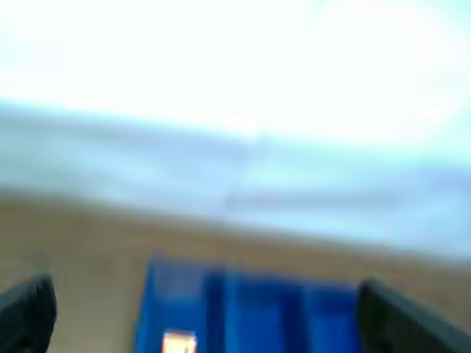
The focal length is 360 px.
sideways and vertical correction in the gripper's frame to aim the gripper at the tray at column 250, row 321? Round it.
right by 6 centimeters, down by 33 centimeters
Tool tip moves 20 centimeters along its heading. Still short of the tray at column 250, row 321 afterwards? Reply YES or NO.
YES
